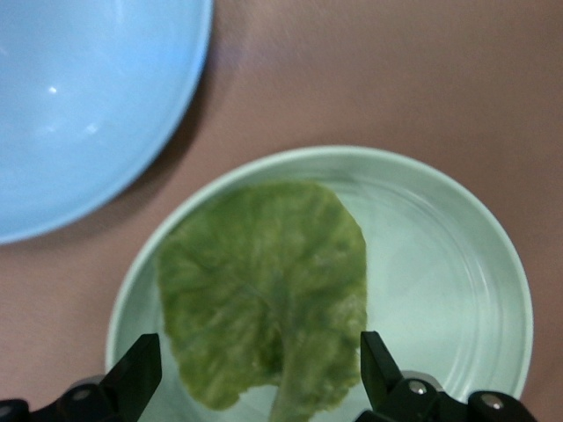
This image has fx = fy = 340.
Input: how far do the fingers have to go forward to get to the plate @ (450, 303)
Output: 1.2 cm
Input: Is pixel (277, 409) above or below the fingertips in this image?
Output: below
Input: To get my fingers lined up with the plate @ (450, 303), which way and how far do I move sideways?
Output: 9.8 cm to the right
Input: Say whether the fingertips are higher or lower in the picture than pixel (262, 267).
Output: lower
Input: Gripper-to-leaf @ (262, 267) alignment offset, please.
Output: 0.1 cm to the right and 3.4 cm up
